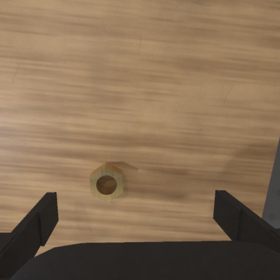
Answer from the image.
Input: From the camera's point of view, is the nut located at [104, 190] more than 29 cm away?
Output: no
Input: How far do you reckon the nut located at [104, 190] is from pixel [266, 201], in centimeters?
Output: 14.9
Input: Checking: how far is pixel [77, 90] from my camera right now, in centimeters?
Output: 13.7
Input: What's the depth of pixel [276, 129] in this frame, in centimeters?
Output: 16.3
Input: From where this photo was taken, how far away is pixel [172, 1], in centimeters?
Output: 13.6
